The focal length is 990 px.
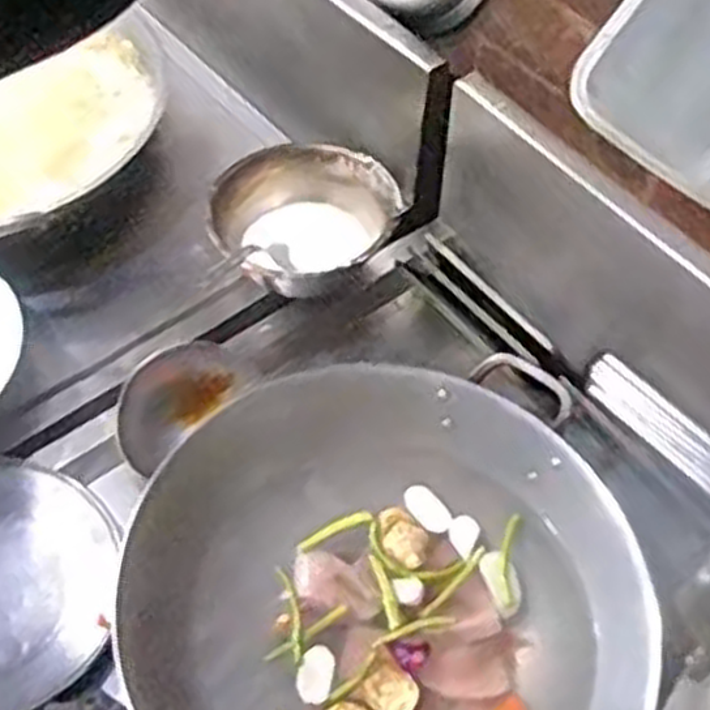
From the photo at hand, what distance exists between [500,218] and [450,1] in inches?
8.03

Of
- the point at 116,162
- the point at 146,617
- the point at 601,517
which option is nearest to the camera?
the point at 146,617

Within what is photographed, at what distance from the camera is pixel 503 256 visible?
0.948 metres

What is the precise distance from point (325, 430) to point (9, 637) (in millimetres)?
288

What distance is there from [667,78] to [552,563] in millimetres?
461

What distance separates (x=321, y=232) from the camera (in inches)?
37.52

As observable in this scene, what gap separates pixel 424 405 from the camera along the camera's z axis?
0.789 meters

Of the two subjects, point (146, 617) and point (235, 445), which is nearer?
point (146, 617)

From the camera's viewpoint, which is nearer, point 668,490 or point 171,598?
point 171,598

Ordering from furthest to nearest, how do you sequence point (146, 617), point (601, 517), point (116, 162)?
point (116, 162) → point (601, 517) → point (146, 617)

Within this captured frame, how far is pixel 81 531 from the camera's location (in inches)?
31.94

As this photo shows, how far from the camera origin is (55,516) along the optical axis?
813 mm

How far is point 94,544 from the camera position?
80.6 centimetres

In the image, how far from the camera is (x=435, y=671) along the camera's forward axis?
0.736 metres

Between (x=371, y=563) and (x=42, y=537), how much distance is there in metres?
0.269

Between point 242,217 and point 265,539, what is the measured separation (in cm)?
35.1

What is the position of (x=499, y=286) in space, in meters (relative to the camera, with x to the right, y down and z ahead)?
(0.138, -0.066, 0.958)

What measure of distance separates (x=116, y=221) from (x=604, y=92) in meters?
0.692

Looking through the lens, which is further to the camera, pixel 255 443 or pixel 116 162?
pixel 116 162

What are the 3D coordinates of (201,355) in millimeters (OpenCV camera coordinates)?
(-132, 0, 850)

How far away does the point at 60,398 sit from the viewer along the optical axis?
883mm

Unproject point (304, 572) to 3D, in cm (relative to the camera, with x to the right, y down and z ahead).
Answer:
(-3.8, 16.3, 75.6)

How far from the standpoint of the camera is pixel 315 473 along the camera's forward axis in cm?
77.6
